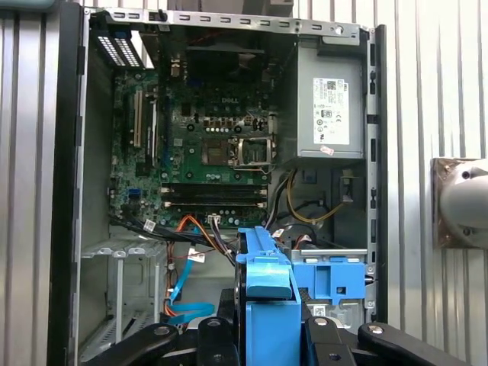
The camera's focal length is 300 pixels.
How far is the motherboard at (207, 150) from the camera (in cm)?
45.7
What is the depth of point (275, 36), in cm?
34.6
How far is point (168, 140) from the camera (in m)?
0.468
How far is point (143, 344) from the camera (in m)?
0.098
